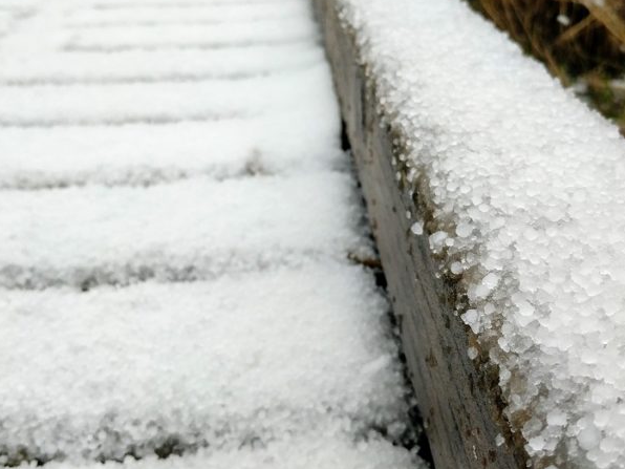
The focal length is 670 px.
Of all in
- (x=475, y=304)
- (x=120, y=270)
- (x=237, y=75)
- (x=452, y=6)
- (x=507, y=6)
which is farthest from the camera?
(x=507, y=6)

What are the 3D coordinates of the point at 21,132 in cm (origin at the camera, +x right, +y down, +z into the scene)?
(-52, -18, 117)

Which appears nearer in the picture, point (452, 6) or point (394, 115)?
point (394, 115)

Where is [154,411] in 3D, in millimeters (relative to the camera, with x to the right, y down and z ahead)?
(-152, 169, 657)

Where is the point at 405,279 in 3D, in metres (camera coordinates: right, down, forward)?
(0.09, 0.04, 0.67)

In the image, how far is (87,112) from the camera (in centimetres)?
126

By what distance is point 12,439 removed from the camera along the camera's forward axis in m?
0.63

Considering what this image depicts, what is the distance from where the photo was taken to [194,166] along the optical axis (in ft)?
3.56

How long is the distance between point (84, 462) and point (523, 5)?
258 centimetres

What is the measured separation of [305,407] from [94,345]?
0.24m

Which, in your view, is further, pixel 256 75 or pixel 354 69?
pixel 256 75

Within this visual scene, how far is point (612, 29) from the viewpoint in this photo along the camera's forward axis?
208 cm

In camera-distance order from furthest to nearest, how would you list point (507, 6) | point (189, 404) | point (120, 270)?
point (507, 6), point (120, 270), point (189, 404)

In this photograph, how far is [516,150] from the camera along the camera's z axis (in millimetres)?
552

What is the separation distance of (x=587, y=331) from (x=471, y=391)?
4.1 inches

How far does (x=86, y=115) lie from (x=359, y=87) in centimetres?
58

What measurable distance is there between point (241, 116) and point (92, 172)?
1.04ft

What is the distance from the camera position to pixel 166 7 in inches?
75.8

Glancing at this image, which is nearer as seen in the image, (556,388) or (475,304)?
(556,388)

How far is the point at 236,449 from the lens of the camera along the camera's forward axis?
63 centimetres

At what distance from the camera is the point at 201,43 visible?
5.36ft

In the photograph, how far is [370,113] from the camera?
0.84 metres

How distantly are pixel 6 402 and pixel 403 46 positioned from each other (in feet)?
1.97
